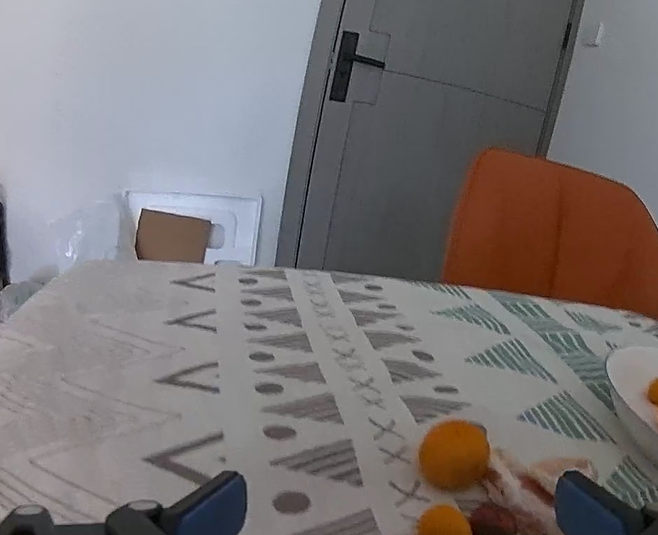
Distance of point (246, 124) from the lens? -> 1625 millimetres
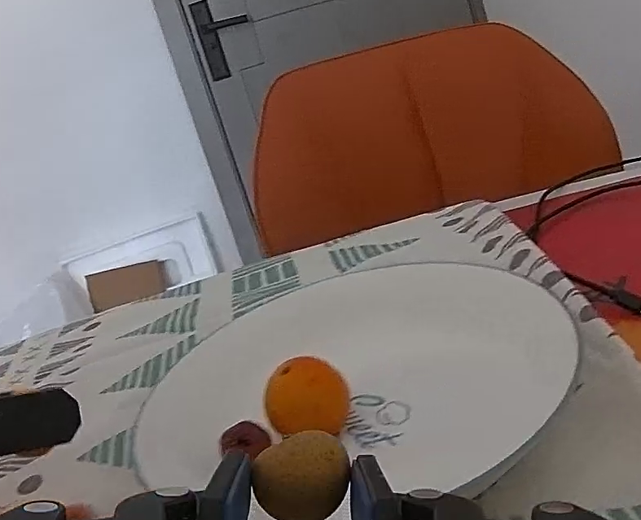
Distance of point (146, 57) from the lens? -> 1597 millimetres
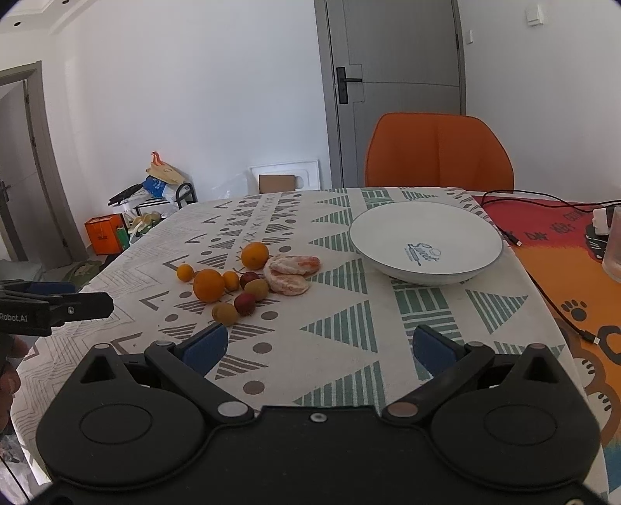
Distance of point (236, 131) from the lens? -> 1710 millimetres
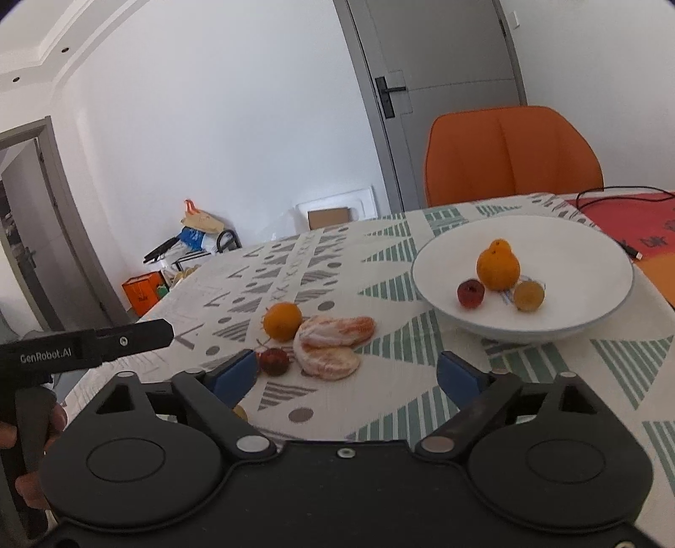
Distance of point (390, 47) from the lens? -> 1293 millimetres
